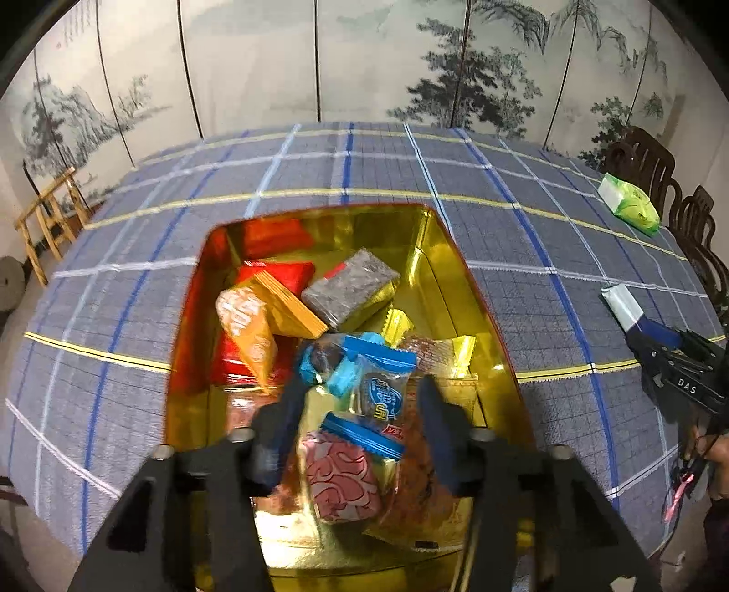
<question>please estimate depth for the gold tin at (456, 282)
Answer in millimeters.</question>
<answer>approx. 178 mm</answer>
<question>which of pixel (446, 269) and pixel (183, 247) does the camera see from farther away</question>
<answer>pixel (183, 247)</answer>
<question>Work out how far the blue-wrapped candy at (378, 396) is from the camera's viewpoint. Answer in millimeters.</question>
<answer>approx. 124 mm</answer>
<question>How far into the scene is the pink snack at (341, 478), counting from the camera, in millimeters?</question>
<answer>approx. 116 mm</answer>
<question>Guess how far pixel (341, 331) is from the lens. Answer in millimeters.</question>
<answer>approx. 172 mm</answer>
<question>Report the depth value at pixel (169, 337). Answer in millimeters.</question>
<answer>approx. 186 mm</answer>
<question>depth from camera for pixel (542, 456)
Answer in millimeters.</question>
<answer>approx. 63 mm</answer>
